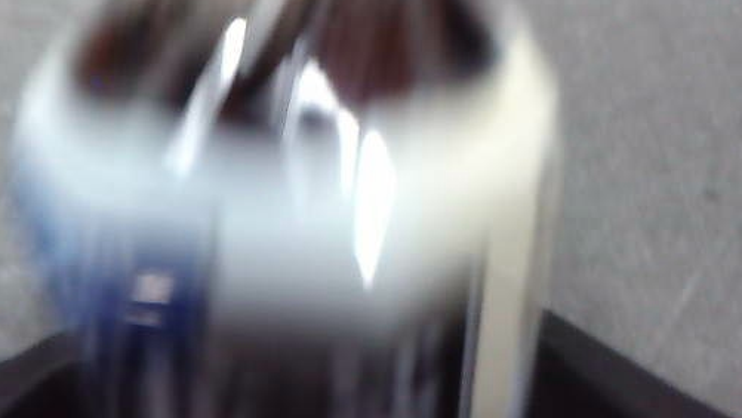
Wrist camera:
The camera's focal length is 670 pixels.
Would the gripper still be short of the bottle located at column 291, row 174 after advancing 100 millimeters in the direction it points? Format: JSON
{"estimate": false}
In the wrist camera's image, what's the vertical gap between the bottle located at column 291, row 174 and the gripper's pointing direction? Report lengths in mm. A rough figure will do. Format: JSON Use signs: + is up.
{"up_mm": 12}
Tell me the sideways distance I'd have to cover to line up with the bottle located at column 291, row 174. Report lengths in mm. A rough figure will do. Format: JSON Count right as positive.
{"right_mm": -7}
